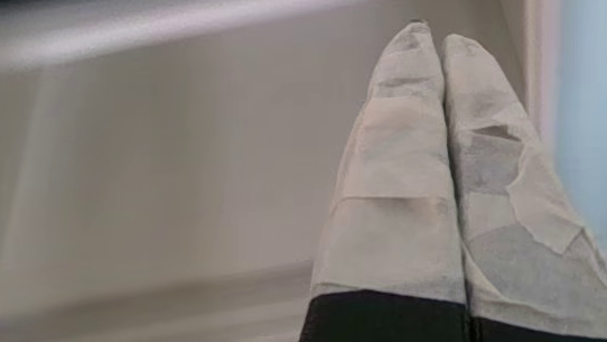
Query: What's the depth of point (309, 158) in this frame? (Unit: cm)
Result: That's 109.0 cm.
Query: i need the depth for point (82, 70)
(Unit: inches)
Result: Somewhere near 50.5 in.
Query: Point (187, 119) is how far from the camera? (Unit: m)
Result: I'd say 1.181 m.
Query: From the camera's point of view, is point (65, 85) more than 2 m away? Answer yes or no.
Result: no
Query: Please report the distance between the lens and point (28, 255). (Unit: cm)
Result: 110.6 cm.
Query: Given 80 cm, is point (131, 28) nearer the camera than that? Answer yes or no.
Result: yes
